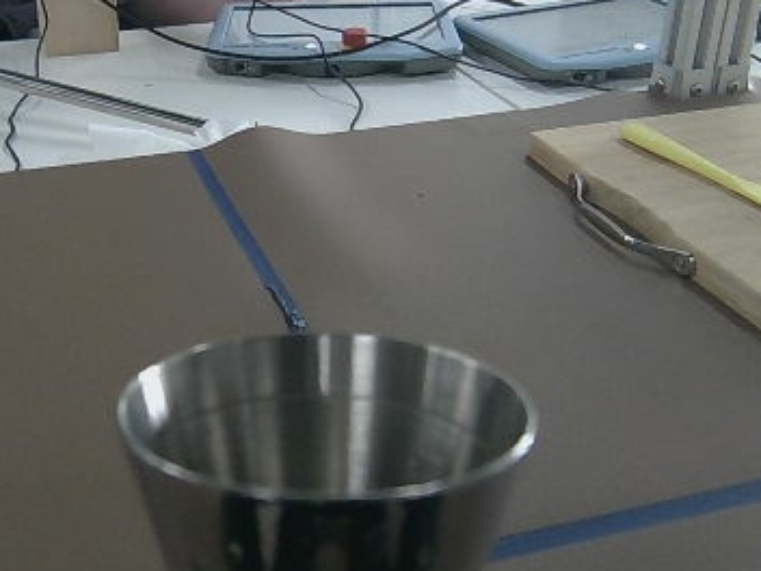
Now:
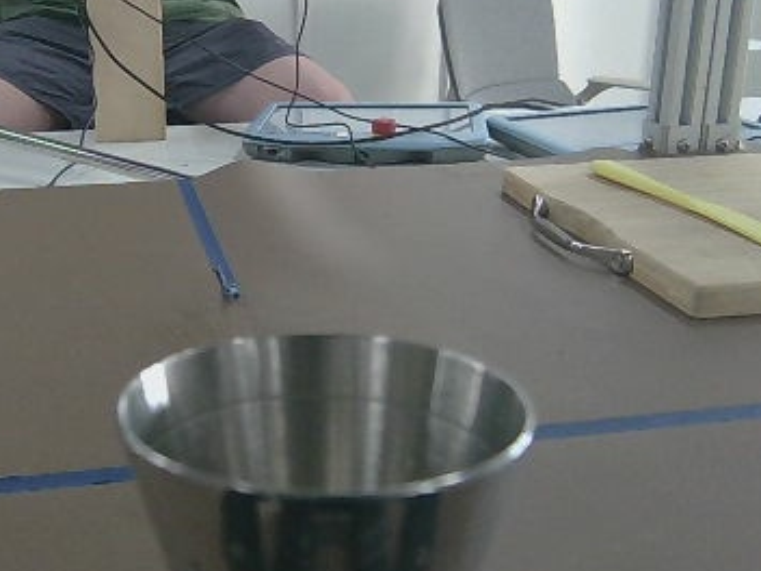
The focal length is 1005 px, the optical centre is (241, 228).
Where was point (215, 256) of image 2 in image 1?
[260, 267]
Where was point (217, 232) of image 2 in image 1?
[251, 230]
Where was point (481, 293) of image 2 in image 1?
[549, 308]
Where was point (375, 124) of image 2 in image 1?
[345, 34]
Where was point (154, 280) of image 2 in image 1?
[206, 306]
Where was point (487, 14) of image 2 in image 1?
out of view
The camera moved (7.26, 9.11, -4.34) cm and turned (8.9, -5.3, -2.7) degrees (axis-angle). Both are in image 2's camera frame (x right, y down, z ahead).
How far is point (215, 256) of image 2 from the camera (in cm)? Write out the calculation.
Same point in image 1: (260, 267)
Lens distortion: small
Without the rotation = (260, 267) rotated by (-8.9, 5.3, 2.7) degrees = (349, 429)
Parallax in y = 429 − 256 = 173 px
Pixels from centre = 429 − 228 = 201 px
Depth = (focal length × move down − pixels from centre × move ahead) / parallax = (1005 × 9.11 − 201 × (-4.34)) / 173 = (9155.55 − (-872.34)) / 173 = 10027.89 / 173 = 58.0 cm
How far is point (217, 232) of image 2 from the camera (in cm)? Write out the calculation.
Same point in image 1: (251, 230)
Lens distortion: small
Without the rotation = (251, 230) rotated by (-8.9, 5.3, 2.7) degrees = (341, 391)
Parallax in y = 391 − 232 = 159 px
Pixels from centre = 391 − 228 = 163 px
Depth = (focal length × move down − pixels from centre × move ahead) / parallax = (1005 × 9.11 − 163 × (-4.34)) / 159 = (9155.55 − (-707.42)) / 159 = 9862.97 / 159 = 62.0 cm
